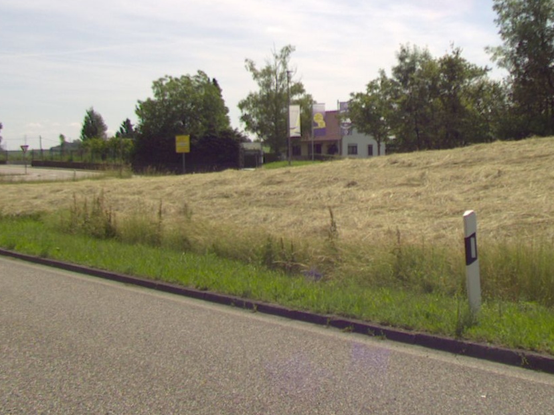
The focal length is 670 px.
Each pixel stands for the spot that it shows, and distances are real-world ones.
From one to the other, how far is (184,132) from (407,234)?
64.5 m

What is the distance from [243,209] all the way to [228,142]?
185ft

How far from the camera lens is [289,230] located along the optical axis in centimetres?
1291

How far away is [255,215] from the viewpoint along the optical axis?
1448 centimetres

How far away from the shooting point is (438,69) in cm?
3638

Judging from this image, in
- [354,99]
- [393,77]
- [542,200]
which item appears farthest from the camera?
[354,99]

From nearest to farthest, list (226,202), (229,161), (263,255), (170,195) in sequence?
(263,255), (226,202), (170,195), (229,161)

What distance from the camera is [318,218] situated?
13.2 m

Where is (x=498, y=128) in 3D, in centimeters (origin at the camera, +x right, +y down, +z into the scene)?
(1101, -378, 3220)

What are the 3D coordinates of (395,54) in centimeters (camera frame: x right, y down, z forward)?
(703, -884, 3879)

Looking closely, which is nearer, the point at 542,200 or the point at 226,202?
the point at 542,200

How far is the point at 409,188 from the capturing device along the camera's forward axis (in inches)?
589

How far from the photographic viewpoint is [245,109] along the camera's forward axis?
3031 inches

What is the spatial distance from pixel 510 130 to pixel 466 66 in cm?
509

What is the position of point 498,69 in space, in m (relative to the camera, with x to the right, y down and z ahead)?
(12.22, -7.37, 35.64)

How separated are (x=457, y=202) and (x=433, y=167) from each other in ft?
14.0

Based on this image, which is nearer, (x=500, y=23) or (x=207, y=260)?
(x=207, y=260)

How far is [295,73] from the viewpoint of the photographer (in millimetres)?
79049

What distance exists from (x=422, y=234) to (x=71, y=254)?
5867 millimetres

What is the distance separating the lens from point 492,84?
34147mm

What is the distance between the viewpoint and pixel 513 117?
33.4 metres

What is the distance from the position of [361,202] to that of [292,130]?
51.5 meters

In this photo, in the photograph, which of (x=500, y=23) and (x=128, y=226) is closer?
(x=128, y=226)
